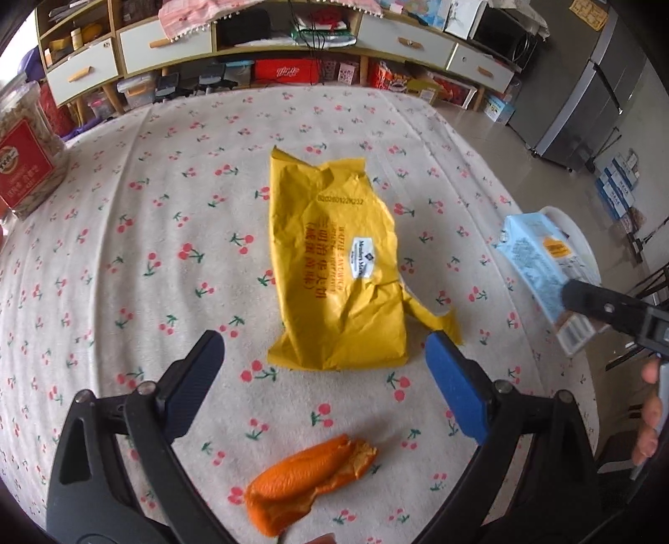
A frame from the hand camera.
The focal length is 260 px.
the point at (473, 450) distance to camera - 4.3 inches
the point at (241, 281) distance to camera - 5.8 inches
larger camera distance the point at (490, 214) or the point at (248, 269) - The point at (490, 214)
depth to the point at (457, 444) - 4.5 inches
